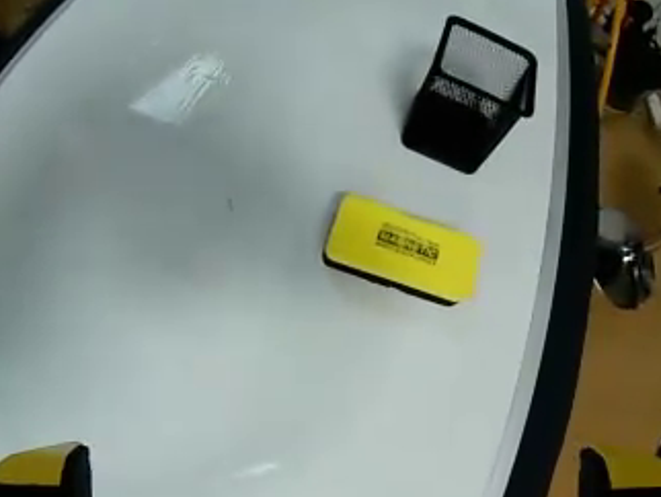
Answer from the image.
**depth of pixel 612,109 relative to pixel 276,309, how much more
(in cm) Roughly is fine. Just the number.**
128

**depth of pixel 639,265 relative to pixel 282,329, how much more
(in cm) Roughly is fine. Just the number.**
95

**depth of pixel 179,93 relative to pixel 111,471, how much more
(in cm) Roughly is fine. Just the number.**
11

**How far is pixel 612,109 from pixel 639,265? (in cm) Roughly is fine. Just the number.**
79

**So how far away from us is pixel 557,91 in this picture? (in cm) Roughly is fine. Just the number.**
42

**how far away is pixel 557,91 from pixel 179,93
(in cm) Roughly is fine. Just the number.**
40

